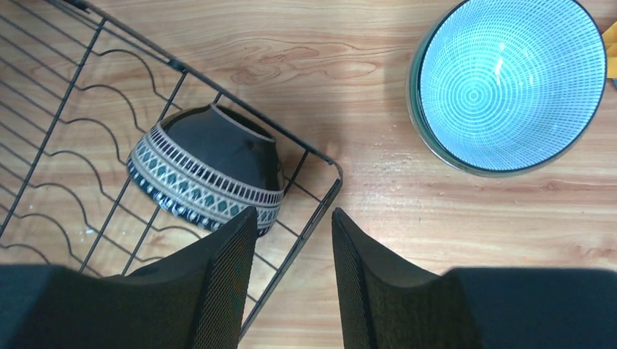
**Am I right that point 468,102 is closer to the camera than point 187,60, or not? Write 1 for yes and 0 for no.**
1

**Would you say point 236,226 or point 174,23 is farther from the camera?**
point 174,23

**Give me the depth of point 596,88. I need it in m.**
about 0.190 m

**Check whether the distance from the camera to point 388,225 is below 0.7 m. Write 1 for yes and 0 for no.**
1

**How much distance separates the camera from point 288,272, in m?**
about 0.298 m

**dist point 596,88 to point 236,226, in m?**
about 0.226 m

